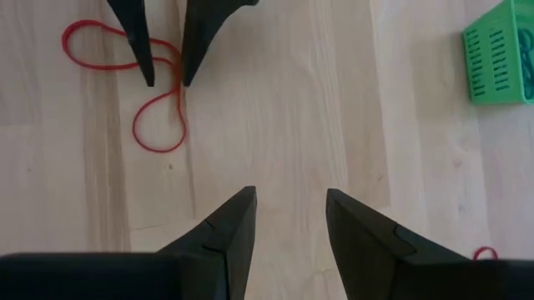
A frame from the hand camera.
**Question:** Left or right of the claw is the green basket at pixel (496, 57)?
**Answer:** right

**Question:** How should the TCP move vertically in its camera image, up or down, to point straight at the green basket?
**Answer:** up

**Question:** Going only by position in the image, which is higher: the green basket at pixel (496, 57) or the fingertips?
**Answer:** the green basket at pixel (496, 57)

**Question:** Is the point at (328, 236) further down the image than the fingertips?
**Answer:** yes

